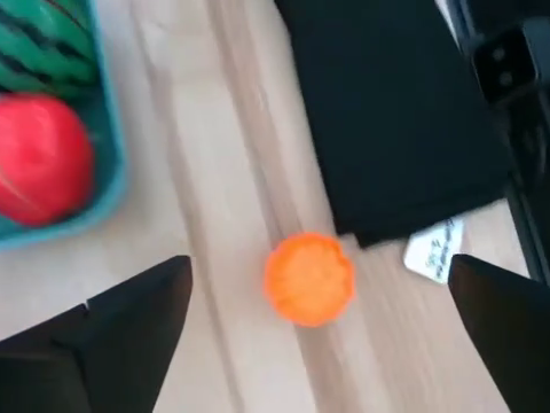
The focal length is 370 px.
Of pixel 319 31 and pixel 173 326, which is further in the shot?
pixel 319 31

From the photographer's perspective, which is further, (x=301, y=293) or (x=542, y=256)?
(x=542, y=256)

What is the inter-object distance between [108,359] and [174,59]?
208 mm

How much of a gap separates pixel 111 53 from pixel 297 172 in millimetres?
134

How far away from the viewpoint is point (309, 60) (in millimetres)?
237

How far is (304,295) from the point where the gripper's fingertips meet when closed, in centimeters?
9.2

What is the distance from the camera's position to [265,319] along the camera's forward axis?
22.4 centimetres

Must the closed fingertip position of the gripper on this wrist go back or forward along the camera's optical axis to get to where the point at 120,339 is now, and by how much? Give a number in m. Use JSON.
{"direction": "back", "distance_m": 0.038}

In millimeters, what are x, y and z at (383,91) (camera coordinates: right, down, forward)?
(73, -77, 246)

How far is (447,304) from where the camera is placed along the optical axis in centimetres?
24.8

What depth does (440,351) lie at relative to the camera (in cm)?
24.3

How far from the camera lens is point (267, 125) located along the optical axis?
240mm

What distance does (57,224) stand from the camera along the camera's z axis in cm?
18.9

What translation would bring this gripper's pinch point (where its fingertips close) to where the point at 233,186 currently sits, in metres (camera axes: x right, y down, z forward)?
(-0.040, -0.033, 0.122)

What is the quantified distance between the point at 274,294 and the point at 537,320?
14.5cm

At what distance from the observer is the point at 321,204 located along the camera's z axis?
24.0 centimetres

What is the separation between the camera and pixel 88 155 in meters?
0.186

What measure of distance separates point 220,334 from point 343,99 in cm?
16.5

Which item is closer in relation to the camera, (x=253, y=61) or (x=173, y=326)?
(x=173, y=326)

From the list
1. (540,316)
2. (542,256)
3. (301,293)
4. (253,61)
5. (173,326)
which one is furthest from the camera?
(542,256)

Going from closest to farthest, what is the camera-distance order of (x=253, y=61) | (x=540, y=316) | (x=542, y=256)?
(x=540, y=316), (x=253, y=61), (x=542, y=256)

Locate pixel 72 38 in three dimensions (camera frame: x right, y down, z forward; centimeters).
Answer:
(-9.4, -7.8, 17.6)

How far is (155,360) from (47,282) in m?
0.153

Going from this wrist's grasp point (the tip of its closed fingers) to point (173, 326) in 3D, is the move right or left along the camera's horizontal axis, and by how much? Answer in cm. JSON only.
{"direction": "left", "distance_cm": 4.0}

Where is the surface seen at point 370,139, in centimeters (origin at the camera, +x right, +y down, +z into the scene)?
(6.3, -4.4, 24.0)

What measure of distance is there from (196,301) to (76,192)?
0.286 ft

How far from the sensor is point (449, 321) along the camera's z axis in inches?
9.72
